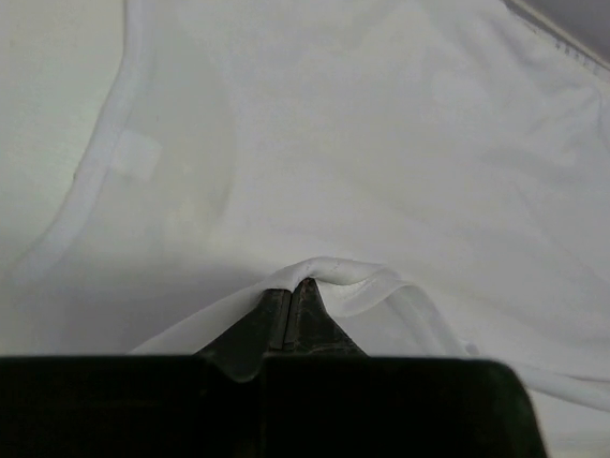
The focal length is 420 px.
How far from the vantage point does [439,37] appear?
326 mm

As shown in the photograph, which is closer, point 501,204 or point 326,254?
point 326,254

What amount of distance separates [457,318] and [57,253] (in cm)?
28.0

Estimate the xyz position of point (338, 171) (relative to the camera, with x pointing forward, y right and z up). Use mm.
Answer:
(294, 23, 40)

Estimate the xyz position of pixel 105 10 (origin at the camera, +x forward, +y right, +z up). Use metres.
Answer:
(0.246, -0.116, 0.127)

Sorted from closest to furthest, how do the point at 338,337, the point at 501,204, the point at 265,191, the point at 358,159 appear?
the point at 338,337 → the point at 265,191 → the point at 358,159 → the point at 501,204

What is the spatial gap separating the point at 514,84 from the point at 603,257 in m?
0.186

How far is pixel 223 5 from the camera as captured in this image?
269 mm

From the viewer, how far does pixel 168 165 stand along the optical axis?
0.840 ft

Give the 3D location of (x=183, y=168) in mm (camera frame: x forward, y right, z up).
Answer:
(259, -74, 37)

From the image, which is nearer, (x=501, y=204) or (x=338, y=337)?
(x=338, y=337)

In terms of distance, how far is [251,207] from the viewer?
0.895 feet

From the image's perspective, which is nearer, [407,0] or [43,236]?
[43,236]

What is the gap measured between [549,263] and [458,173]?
0.124m

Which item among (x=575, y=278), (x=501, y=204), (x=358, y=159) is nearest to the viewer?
(x=358, y=159)

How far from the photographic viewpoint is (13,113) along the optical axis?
22.9 centimetres

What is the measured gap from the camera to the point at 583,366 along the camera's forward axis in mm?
378

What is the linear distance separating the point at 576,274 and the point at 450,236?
145 millimetres

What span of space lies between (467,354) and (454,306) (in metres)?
0.041

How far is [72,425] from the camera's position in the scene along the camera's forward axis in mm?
31

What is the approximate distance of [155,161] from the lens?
0.831 ft

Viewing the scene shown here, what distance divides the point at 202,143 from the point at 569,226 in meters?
0.325

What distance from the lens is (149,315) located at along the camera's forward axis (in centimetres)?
25.0
